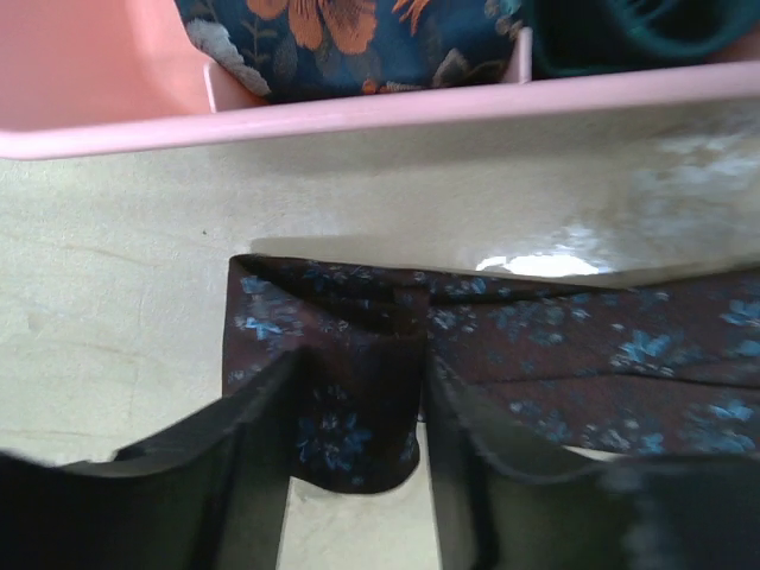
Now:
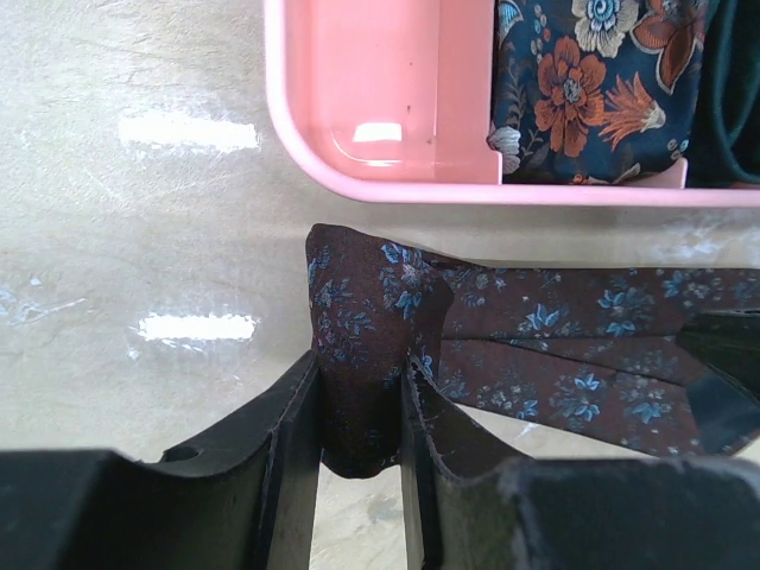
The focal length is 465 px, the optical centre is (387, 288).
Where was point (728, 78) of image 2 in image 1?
out of view
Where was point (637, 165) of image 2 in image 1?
[454, 52]
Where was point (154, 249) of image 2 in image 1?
[26, 219]
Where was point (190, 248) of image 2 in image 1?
[59, 216]
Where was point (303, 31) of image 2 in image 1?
out of view
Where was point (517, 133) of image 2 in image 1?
[220, 29]
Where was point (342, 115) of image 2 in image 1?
[180, 40]
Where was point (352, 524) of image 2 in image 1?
hidden
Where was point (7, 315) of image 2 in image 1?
out of view
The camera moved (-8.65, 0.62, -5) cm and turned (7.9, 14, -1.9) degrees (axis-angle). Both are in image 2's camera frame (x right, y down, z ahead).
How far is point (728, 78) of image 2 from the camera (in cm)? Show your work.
In image 1: out of view, so can't triangulate
Estimated depth: about 16.7 cm
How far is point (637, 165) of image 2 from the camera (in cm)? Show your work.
In image 1: (454, 52)
Lens distortion: small
With the camera's turn undone = (454, 52) rotated by (-7.9, -14, 1.9) degrees = (345, 130)
Parallax in x = 345 - 637 = -292 px
Pixels from centre = 345 - 387 = -42 px
Depth = (focal length * move right - pixels from centre * move ahead) / parallax = (465 * (-8.65) - (-42) * (-5)) / (-292) = (-4022.25 - 210) / (-292) = -4232.25 / (-292) = 14.5 cm
